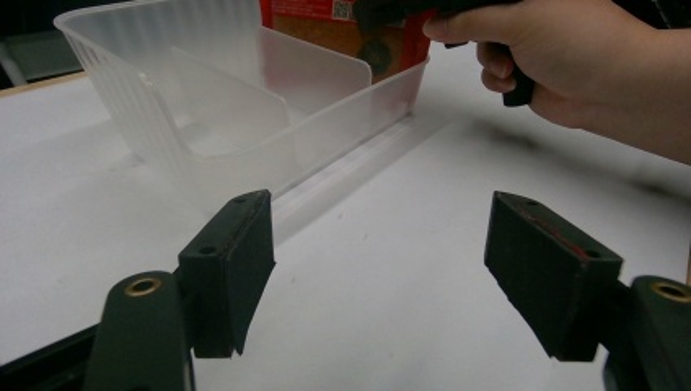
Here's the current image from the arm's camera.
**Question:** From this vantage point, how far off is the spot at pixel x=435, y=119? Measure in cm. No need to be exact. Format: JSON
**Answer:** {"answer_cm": 33}

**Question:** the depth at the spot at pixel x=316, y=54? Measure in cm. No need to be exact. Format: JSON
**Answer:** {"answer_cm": 27}

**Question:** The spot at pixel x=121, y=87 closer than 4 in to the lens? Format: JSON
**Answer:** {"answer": false}

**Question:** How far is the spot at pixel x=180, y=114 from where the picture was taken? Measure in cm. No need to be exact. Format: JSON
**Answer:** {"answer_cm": 29}

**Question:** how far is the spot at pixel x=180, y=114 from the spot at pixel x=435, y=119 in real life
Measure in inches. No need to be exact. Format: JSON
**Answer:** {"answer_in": 9}

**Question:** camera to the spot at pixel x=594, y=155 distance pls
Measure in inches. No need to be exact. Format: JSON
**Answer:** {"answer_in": 12}

